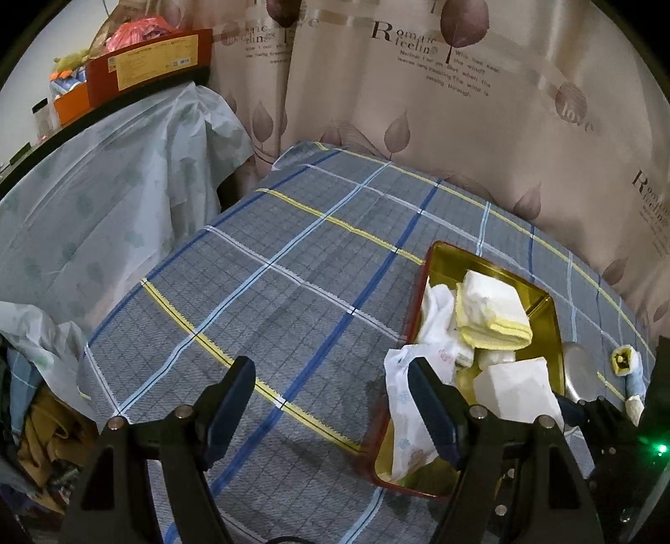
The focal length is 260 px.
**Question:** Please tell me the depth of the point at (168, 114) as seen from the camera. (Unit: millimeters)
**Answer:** Approximately 434 millimeters.

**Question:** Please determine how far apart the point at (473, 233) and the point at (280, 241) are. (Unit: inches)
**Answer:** Approximately 11.2 inches.

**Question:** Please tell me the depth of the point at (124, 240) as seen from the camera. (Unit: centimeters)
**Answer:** Approximately 49.3 centimeters.

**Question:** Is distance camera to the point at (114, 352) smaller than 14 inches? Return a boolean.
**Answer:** True

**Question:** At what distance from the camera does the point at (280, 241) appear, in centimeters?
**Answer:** Approximately 29.5 centimeters.

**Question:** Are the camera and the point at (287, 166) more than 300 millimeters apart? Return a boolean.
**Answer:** True

